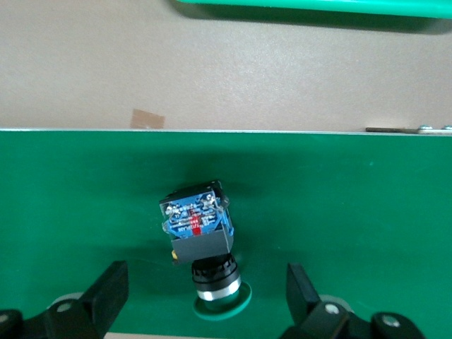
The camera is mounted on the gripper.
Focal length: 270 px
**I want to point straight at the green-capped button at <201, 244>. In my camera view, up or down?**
Up

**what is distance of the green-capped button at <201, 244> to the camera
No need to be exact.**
6 in

